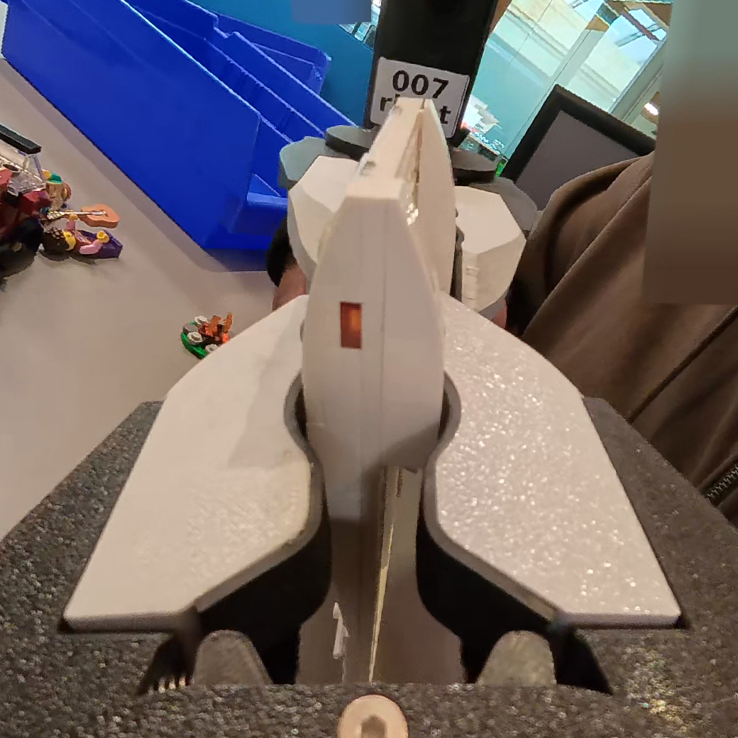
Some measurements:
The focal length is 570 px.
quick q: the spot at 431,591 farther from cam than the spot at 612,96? No.
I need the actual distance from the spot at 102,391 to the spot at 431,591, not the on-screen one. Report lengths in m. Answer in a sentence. The distance from the spot at 102,391 to the spot at 431,591 is 0.207 m.
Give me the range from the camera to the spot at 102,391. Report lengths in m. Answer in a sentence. In camera coordinates, the spot at 102,391 has a depth of 0.244 m.
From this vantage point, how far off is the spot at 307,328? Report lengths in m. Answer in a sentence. The distance between the lens and the spot at 307,328 is 0.083 m.
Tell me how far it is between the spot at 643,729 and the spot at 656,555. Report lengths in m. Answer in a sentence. The spot at 656,555 lies at a distance from the spot at 643,729 of about 0.023 m.
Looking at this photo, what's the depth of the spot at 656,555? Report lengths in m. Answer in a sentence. The spot at 656,555 is at a depth of 0.070 m.
